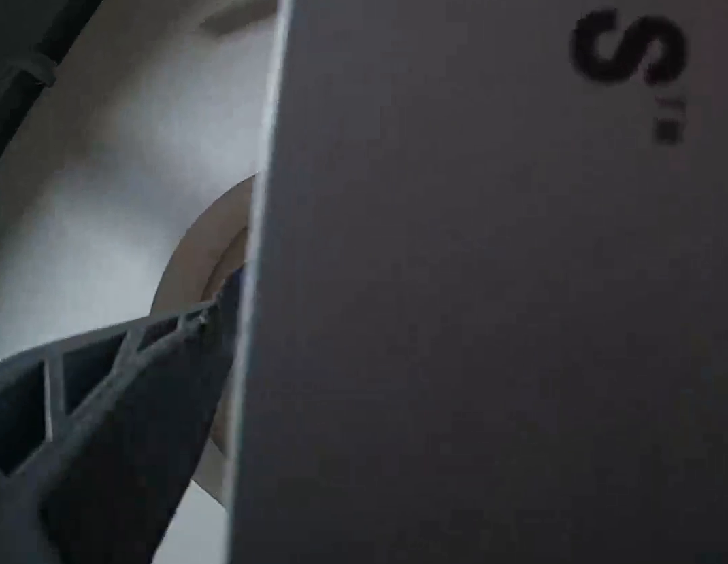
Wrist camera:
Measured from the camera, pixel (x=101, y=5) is 204.5 cm away.
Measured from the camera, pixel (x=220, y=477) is 164.3 cm away.
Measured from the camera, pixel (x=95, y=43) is 201.6 cm away.
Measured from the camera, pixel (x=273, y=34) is 173.7 cm away.
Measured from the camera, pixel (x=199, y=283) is 183.7 cm away.
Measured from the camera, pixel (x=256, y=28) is 176.6 cm away.
